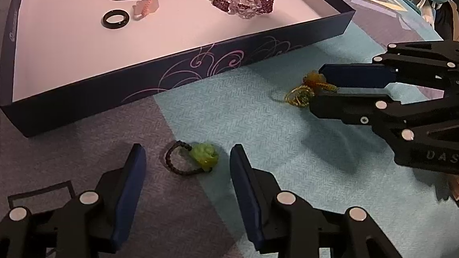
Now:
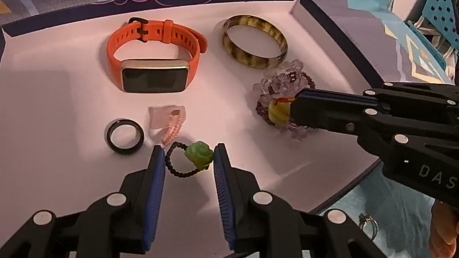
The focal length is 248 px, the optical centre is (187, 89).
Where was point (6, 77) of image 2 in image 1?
[26, 3]
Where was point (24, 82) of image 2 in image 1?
[40, 6]
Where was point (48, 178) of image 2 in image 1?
[58, 49]
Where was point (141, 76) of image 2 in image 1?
out of view
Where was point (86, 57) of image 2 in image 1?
out of view
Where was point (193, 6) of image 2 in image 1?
out of view
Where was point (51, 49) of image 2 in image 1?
out of view
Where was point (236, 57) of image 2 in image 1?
out of view
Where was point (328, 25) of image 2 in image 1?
out of view
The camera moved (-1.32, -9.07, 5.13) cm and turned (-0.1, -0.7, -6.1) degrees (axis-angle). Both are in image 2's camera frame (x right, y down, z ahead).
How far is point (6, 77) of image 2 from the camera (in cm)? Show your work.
Match in image 1: (26, 3)
Lens distortion: too large to triangulate
Depth by eye ≈ 14.4 cm
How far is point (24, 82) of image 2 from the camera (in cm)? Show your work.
Match in image 1: (40, 6)
Lens distortion: too large to triangulate
Depth by eye ≈ 15.2 cm
